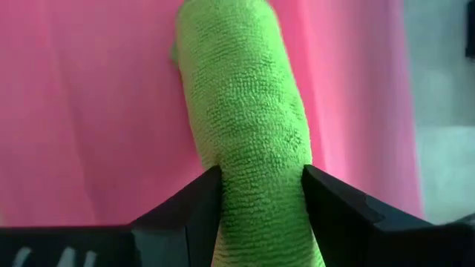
In this image, the depth of the rolled lime green towel at [245, 127] is roughly 0.099 m.
Seen from the wrist camera, the rolled lime green towel at [245, 127] is offset from the fingertips by 0.007 m to the left.
According to the wrist camera, the rolled lime green towel at [245, 127] sits relative to the claw's center line at 0.024 m up.
